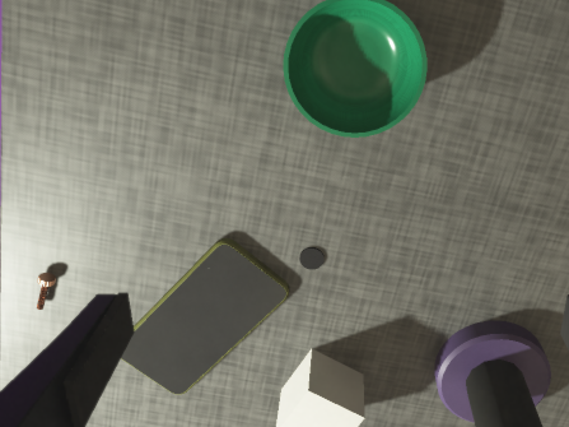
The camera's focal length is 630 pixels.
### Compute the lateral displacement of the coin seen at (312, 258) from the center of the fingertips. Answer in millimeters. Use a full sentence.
The left/right gap between the gripper fingers and the coin seen at (312, 258) measures 28mm left.

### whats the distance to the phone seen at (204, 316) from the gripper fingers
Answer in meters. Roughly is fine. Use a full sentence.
From the end effector fingertips to the phone seen at (204, 316) it is 0.36m.

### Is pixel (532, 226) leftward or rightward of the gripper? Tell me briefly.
Measured against the claw, pixel (532, 226) lies right.

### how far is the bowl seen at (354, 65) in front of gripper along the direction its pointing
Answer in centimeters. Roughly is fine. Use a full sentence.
The remaining forward travel before the fingers are even with the bowl seen at (354, 65) is 28cm.

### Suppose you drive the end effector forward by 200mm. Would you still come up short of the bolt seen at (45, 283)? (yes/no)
Yes

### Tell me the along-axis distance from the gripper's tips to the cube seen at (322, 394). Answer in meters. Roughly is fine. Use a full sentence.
For the fingertips to be even with the cube seen at (322, 394), the arm must advance 0.24m.

